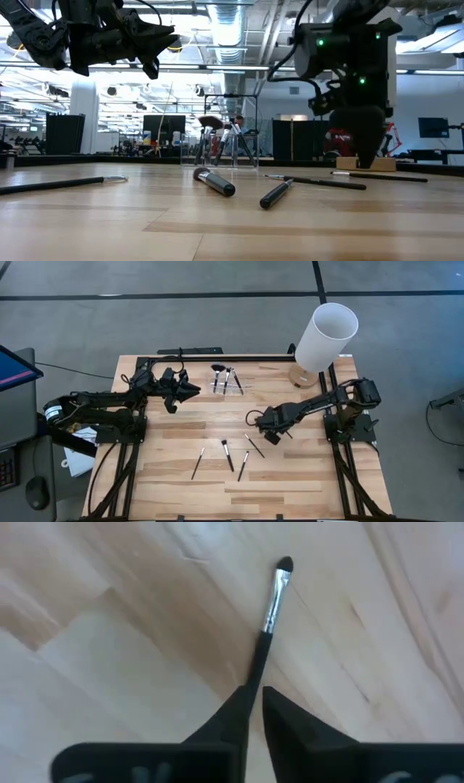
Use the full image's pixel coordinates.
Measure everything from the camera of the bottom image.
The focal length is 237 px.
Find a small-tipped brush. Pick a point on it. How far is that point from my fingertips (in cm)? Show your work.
Where the fingertips would meet: pixel (255, 695), depth ≈ 10.9 cm
Small-tipped brush: pixel (272, 608), depth ≈ 11.7 cm
Forward = object depth - fingertip depth = 11.7 - 10.9 = 0.8 cm
Right of the fingertips ≈ 0.9 cm
Down from the fingertips ≈ -4.1 cm
Total distance = sqrt(forward^2 + right^2 + down^2) = sqrt(0.8^2 + 0.9^2 + (-4.1)^2) = 4.3 cm
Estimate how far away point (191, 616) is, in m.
0.110
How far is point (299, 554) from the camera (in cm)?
11.3
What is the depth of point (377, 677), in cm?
14.3
